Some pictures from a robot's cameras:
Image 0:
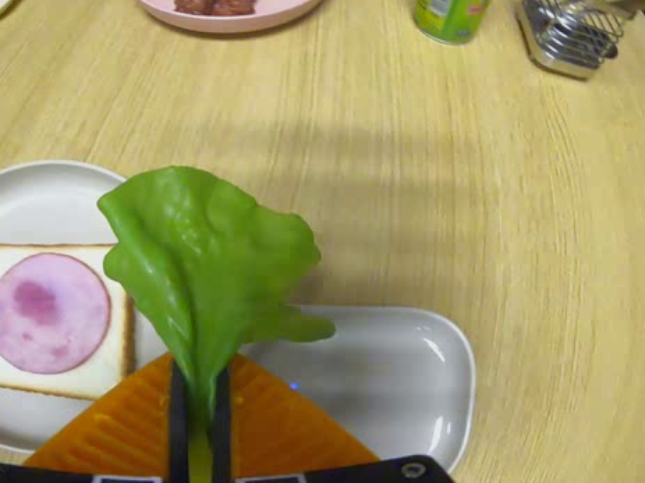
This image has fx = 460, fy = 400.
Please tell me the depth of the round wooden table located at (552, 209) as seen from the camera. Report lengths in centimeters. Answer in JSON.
{"answer_cm": 29.9}
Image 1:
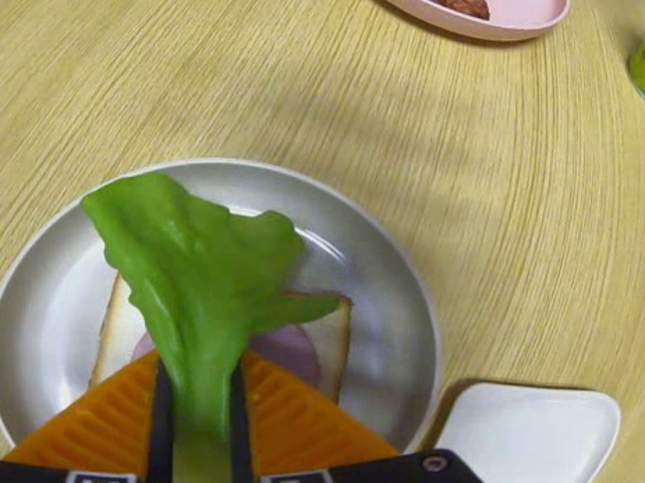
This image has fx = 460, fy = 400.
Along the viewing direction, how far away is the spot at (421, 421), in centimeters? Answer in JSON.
{"answer_cm": 18.9}
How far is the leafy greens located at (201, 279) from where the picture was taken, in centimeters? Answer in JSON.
{"answer_cm": 14.5}
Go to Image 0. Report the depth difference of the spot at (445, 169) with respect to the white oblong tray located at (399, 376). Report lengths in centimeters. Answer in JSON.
{"answer_cm": 6.0}
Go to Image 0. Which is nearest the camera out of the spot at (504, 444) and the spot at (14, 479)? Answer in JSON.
{"answer": "spot at (14, 479)"}
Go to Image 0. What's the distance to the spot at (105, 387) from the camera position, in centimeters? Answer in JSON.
{"answer_cm": 21.0}
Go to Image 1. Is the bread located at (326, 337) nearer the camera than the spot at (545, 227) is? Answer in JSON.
{"answer": true}
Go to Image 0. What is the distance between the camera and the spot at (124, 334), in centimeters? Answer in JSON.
{"answer_cm": 22.2}
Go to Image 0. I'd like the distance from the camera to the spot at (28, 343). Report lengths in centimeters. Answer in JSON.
{"answer_cm": 20.5}
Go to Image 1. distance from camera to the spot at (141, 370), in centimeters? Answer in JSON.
{"answer_cm": 12.9}
